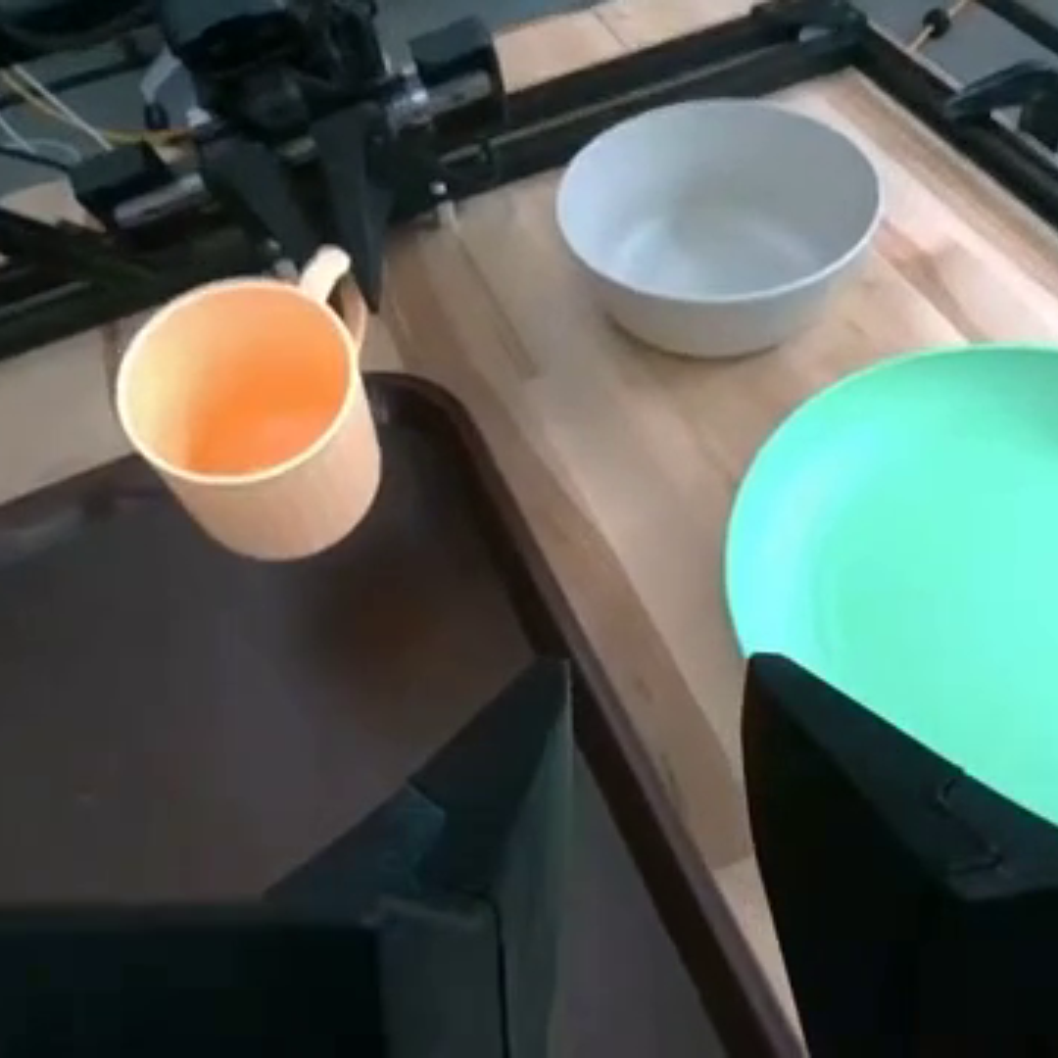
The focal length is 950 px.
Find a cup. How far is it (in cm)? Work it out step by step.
Location: (239, 398)
Edge pixels: (216, 282), (302, 554)
Size in the image = √((302 − 216)² + (554 − 282)²) = 285 px
True size ≈ 10.9 cm
Distance = focal length × true size ÷ size in the image = 950 × 10.9 ÷ 285 = 36.3 cm
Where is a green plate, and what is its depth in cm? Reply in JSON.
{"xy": [1044, 553], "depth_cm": 41.6}
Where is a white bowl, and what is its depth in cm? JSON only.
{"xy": [724, 192], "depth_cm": 56.9}
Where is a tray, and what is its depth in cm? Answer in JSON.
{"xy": [83, 715], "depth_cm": 42.9}
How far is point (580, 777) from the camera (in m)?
0.385
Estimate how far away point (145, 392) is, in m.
0.354
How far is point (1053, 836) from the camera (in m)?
0.064
